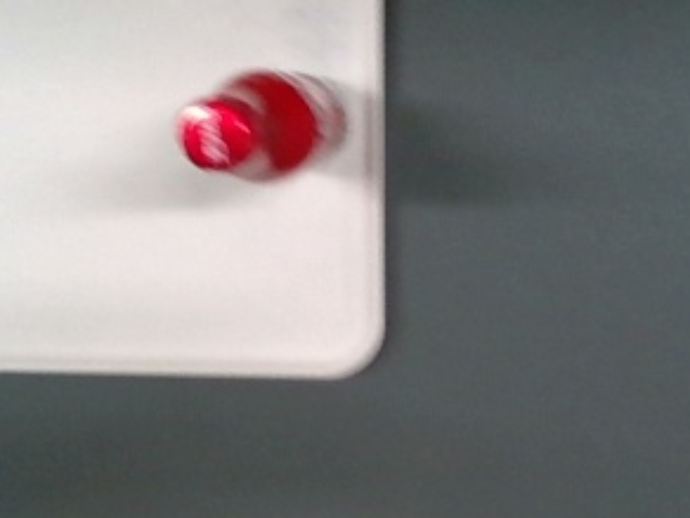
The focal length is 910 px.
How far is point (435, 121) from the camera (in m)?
0.513
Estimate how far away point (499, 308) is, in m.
0.536
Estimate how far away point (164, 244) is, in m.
0.531
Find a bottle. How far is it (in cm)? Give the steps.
Pixel: (265, 121)
Endpoints: (237, 76), (286, 174)
Size in pixels = √((286 − 237)² + (174 − 76)²) = 110 px
Actual size ≈ 4.4 cm
Distance from the camera = focal length × actual size / size in pixels = 910 × 4.4 / 110 = 36.4 cm
